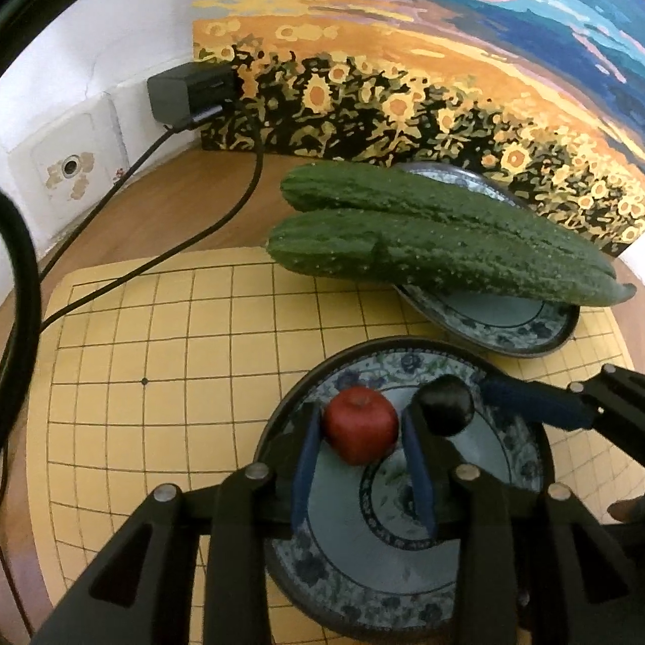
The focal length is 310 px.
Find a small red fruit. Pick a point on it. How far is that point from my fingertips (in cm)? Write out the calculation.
Where the fingertips would meet: at (357, 413), depth ≈ 13.1 cm
Small red fruit: at (361, 424), depth ≈ 10.6 cm
Ahead = object depth - fingertip depth = 10.6 - 13.1 = -2.5 cm
Right of the fingertips ≈ 0.1 cm
Down from the fingertips ≈ -0.2 cm
Straight-line distance = √(ahead² + right² + down²) = √((-2.5)² + 0.1² + (-0.2)²) = 2.5 cm
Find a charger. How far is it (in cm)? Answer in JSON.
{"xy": [189, 94], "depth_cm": 12.7}
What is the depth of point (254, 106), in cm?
18.8
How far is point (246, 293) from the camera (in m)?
0.161
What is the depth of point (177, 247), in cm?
14.8
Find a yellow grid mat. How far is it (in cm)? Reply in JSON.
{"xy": [169, 352], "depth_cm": 13.6}
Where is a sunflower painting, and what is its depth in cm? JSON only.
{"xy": [473, 89], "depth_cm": 16.4}
